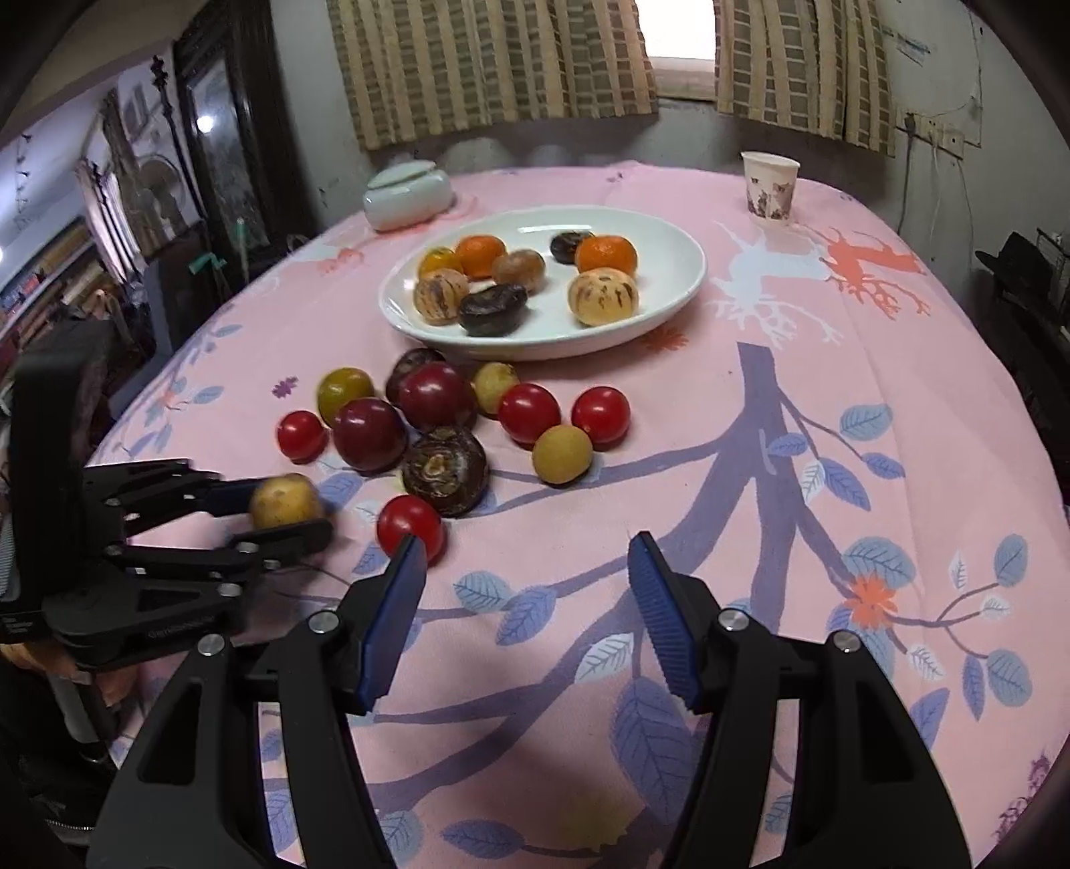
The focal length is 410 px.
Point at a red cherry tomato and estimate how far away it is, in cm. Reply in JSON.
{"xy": [600, 412], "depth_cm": 19.2}
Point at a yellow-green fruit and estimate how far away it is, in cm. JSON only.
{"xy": [562, 454], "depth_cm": 18.2}
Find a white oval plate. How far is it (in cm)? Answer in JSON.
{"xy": [670, 276], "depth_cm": 28.9}
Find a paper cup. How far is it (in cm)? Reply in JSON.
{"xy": [770, 173], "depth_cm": 32.8}
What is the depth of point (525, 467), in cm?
20.3
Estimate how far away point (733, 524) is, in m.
0.162
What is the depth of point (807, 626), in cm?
12.2
